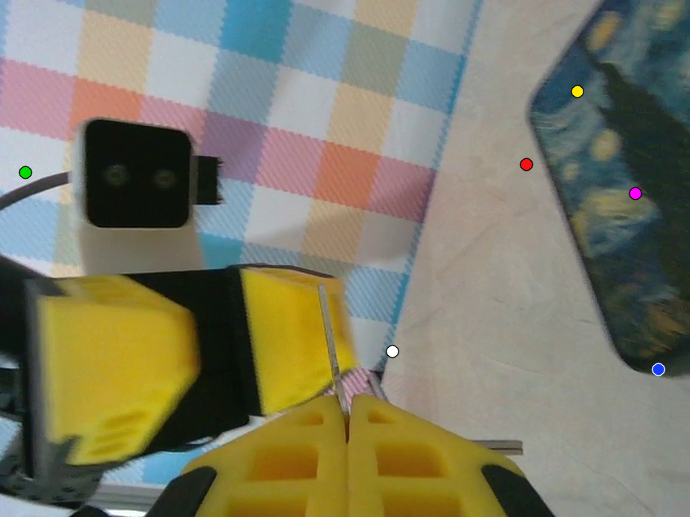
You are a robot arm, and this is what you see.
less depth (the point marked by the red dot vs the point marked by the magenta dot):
The point marked by the magenta dot.
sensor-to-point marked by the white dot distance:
63.6 centimetres.
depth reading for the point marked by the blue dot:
14.9 centimetres.
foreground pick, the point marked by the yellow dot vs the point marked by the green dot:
The point marked by the yellow dot.
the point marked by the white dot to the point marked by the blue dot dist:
49.8 centimetres.
